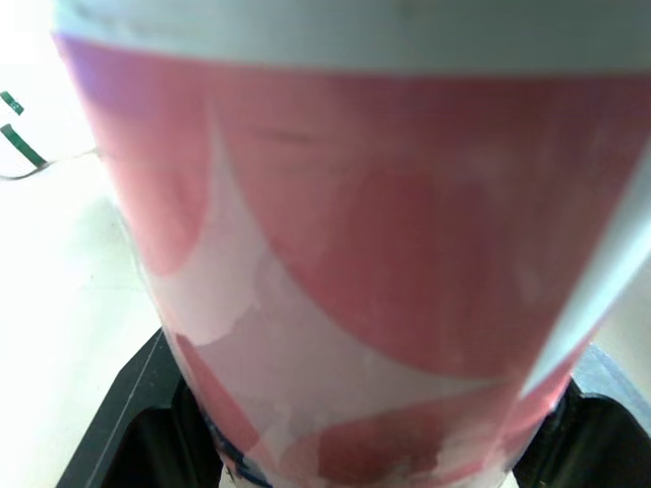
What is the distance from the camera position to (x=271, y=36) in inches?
1.76

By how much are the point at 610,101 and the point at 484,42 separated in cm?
1.6

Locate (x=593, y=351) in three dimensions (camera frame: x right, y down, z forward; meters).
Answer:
(0.045, 0.018, 0.067)

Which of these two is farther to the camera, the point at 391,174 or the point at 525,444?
the point at 525,444

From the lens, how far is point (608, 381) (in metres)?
0.062

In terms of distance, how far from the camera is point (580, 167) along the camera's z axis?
48 millimetres

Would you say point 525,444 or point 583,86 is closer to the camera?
point 583,86

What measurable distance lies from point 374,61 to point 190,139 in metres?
0.024

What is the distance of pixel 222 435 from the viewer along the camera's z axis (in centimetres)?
6.4

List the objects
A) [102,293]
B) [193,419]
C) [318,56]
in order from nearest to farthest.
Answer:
[318,56] → [193,419] → [102,293]

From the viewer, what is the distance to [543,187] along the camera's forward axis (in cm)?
4.7

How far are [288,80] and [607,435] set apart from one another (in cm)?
6.8

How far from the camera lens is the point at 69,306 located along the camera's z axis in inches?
5.40

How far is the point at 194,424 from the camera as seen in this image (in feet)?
0.213

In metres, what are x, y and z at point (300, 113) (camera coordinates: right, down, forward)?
(-0.003, -0.015, 0.045)

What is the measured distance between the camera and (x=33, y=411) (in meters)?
0.107

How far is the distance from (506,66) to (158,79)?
0.041 m

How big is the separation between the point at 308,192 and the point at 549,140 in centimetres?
2.8

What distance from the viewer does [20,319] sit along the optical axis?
134 mm

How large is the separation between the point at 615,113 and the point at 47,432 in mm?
136

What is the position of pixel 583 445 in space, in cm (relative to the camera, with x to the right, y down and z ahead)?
(4.0, 3.2, 6.2)

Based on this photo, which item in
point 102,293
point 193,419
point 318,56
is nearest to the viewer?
point 318,56

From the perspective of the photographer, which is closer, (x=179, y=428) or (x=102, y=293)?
(x=179, y=428)
